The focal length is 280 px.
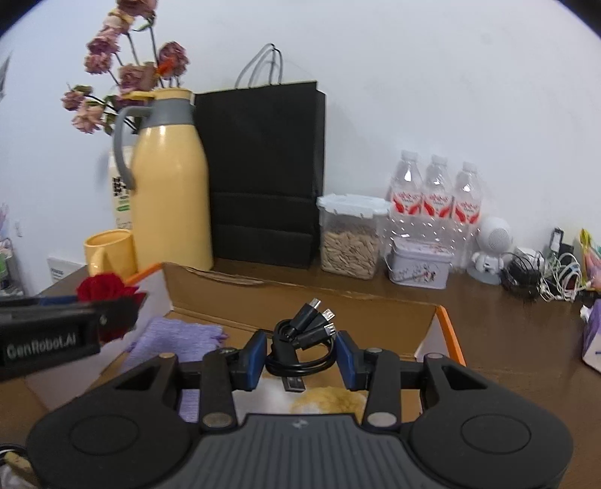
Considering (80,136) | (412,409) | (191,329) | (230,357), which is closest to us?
(230,357)

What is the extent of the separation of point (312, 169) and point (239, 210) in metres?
0.153

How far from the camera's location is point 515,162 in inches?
16.84

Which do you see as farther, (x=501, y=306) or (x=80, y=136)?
(x=80, y=136)

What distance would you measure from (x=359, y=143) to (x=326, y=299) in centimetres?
37.0

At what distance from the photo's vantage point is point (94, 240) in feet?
1.320

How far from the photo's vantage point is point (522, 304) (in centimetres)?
39.4

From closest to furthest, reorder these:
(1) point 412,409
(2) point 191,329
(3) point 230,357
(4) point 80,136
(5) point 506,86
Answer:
(3) point 230,357 < (1) point 412,409 < (2) point 191,329 < (5) point 506,86 < (4) point 80,136

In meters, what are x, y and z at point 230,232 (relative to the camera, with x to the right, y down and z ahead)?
(-0.133, -0.073, 0.508)

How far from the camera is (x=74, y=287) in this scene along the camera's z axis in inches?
14.77

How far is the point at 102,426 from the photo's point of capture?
1.71 inches

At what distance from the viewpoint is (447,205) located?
1.516ft

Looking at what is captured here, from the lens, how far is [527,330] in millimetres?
321

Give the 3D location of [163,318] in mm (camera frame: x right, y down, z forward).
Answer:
(-166, 56, 305)

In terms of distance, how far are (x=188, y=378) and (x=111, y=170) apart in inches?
20.87

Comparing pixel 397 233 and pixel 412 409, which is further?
pixel 397 233

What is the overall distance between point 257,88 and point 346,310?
1.292ft

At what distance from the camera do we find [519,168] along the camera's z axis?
430mm

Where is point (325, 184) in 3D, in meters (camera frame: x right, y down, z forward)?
(0.049, -0.176, 0.550)

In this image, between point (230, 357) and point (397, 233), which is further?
point (397, 233)

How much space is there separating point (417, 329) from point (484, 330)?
0.156 m

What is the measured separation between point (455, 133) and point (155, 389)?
1.961 ft

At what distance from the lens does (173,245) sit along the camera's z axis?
39.6cm
